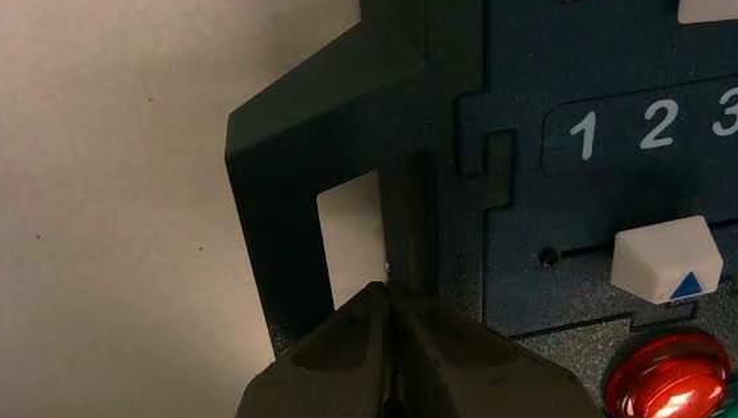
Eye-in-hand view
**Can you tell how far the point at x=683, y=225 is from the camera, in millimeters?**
~120 millimeters

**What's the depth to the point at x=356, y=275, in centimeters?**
~21.1 centimeters

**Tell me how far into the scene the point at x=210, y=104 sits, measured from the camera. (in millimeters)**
~173 millimeters

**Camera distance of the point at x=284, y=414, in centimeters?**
~7.5 centimeters

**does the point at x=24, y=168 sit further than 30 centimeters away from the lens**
no

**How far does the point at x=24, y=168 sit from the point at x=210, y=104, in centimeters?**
~6.3 centimeters

